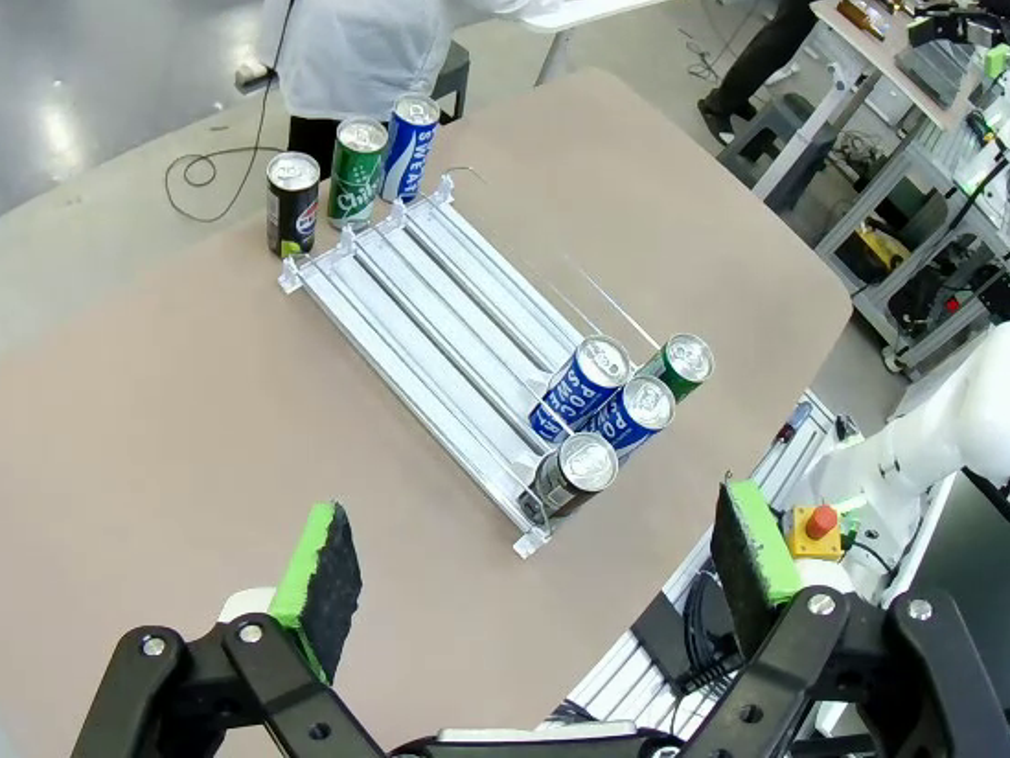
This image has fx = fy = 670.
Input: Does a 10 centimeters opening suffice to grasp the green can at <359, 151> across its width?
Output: Yep.
